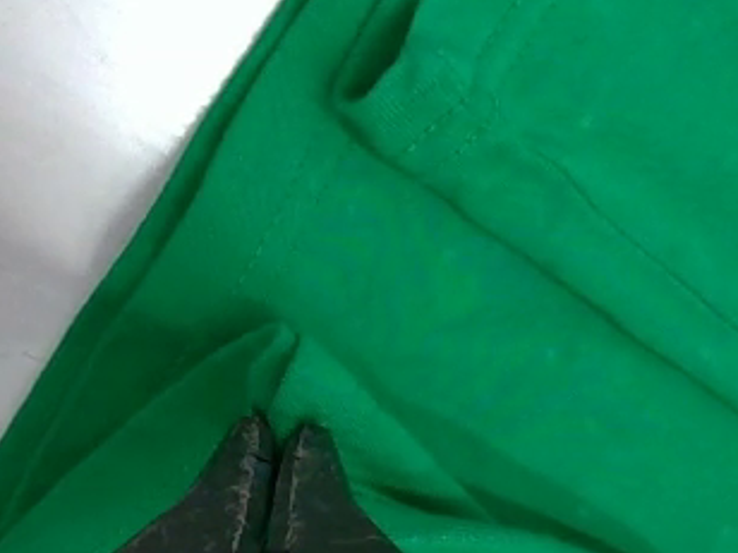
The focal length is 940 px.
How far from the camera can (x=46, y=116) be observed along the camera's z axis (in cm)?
15.3

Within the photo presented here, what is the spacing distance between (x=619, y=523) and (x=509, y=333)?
52 millimetres

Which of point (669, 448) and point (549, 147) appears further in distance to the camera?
point (669, 448)

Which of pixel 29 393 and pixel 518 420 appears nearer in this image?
pixel 29 393

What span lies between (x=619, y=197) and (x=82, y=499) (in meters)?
0.113

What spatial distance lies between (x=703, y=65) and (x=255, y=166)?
8.6 centimetres

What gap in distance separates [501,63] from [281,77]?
0.128 ft

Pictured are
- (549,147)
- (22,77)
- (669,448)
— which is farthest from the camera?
(669,448)

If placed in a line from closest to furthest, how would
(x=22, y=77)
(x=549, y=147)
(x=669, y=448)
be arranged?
(x=22, y=77) → (x=549, y=147) → (x=669, y=448)

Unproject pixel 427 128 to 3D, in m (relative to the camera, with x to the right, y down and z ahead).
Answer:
(0.010, -0.025, 0.164)

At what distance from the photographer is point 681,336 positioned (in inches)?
7.48

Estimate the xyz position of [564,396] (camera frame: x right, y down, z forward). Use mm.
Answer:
(39, 24, 188)

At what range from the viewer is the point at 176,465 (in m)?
0.166

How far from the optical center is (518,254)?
0.586 ft

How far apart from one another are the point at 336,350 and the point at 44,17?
0.075m

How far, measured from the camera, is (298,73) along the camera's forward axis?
0.162 meters

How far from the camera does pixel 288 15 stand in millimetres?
160

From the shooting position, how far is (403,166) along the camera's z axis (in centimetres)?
16.7

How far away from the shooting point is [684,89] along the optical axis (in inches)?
7.07

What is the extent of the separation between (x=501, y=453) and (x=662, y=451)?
0.118 ft

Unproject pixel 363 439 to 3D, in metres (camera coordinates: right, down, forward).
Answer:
(-0.001, 0.031, 0.175)

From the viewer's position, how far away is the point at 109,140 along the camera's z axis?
156 millimetres

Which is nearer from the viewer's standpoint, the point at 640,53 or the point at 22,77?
the point at 22,77
